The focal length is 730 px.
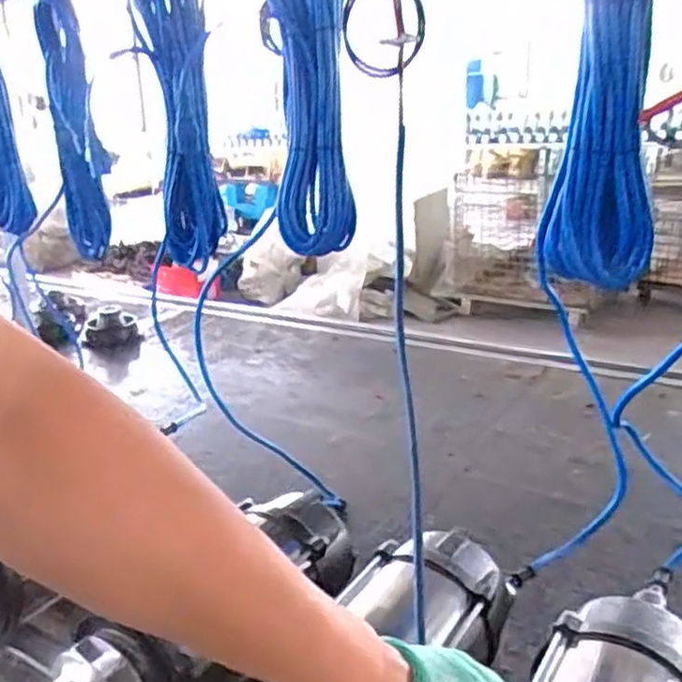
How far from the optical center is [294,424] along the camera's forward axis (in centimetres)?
122.3

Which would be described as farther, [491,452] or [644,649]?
[491,452]

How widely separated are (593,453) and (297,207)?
0.562 meters

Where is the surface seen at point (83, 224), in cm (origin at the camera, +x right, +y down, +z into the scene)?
(-38.2, -17.3, 106.9)

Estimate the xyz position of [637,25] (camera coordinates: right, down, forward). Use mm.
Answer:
(248, -265, 631)

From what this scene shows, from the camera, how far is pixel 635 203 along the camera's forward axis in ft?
2.220

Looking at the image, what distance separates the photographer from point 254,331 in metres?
1.710

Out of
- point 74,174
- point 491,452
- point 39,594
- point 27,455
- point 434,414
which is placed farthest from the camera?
point 434,414

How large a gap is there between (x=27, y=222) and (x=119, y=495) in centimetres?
101.0

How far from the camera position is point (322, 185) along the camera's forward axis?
826mm

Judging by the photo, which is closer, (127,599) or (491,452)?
(127,599)

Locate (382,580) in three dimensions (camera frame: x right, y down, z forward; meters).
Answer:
(0.035, 0.208, 0.639)

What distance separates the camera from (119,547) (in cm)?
33.7

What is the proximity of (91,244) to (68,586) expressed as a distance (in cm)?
82.6

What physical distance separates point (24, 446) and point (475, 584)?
0.422 m

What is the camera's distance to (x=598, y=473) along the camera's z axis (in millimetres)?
1032

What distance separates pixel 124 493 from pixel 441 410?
0.963m

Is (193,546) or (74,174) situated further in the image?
(74,174)

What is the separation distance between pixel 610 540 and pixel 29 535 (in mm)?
689

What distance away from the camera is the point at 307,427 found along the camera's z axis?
1.213m

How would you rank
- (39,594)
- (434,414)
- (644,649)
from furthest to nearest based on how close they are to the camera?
(434,414)
(39,594)
(644,649)

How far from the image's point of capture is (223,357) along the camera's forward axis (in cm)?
154.0

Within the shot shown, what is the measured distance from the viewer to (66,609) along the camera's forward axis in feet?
2.495
